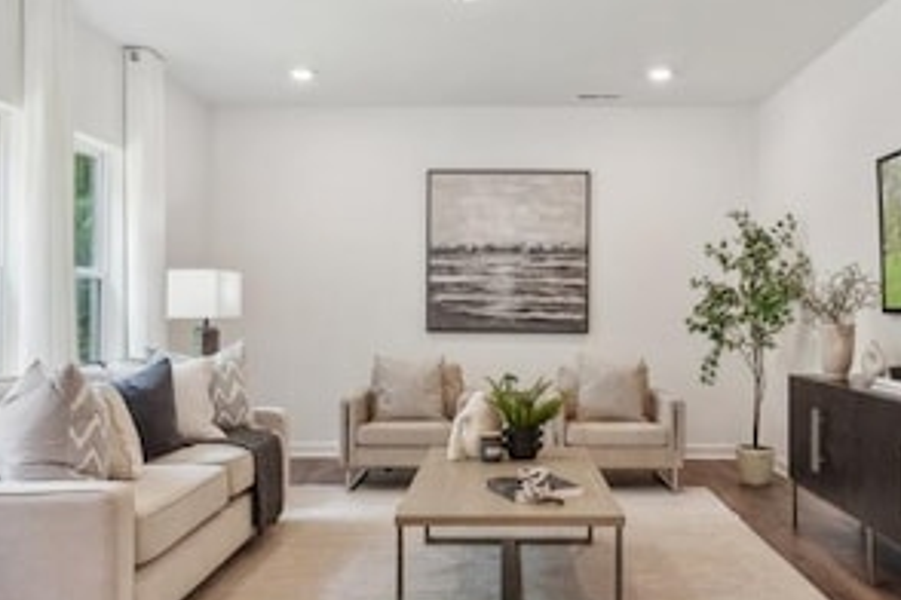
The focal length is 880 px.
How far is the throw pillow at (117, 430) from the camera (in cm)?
338.1
